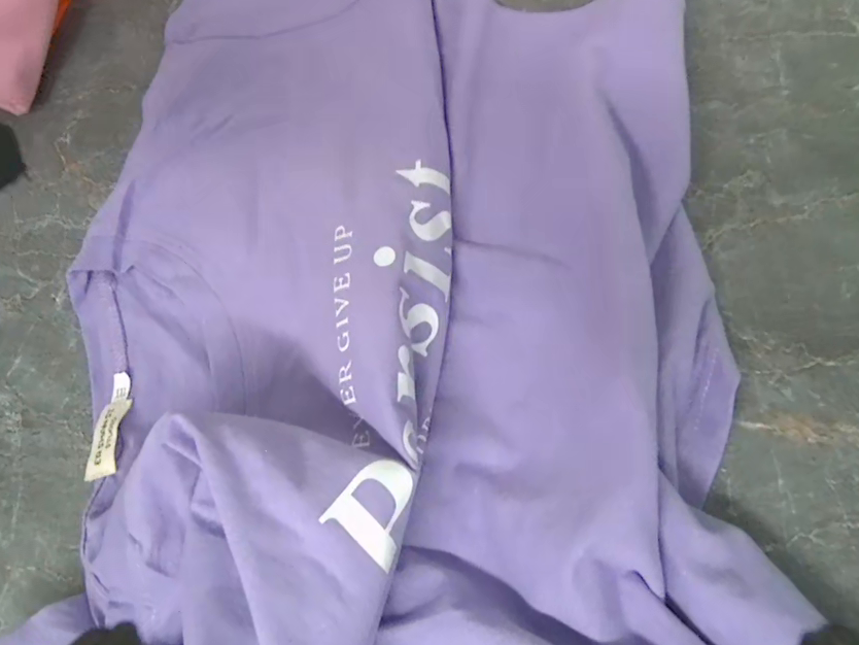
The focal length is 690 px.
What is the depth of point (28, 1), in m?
0.434
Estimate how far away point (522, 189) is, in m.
0.374
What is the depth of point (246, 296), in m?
0.379
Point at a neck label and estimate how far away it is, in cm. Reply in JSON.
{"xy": [106, 451], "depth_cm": 34.9}
